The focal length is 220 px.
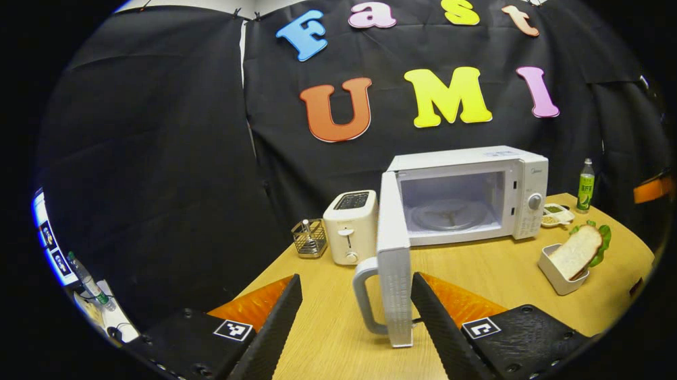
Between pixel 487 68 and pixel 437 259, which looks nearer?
pixel 437 259

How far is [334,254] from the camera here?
517 millimetres

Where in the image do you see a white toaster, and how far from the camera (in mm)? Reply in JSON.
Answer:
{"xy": [350, 228], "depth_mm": 473}

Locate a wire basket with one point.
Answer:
(309, 238)

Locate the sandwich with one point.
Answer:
(576,254)

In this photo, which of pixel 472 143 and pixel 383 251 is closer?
pixel 383 251

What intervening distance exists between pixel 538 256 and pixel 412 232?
34.9 cm

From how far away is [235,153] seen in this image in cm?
79.3

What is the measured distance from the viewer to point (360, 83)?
781 millimetres

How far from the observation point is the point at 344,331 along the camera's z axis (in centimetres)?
30.1

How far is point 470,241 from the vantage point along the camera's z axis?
473 millimetres

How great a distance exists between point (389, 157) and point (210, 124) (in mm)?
728

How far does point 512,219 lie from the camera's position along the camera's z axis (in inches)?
16.00

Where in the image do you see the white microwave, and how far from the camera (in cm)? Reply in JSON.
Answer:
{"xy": [524, 193], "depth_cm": 35.4}

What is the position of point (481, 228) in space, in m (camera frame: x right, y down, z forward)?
(0.362, 0.114, 0.456)

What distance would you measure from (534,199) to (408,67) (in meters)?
0.741

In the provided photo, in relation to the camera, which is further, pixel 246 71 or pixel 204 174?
pixel 246 71

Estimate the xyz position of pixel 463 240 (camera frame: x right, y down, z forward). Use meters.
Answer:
(0.315, 0.149, 0.471)

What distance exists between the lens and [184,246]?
61.4cm

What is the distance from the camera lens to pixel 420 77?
2.376ft

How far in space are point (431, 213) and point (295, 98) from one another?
731 millimetres
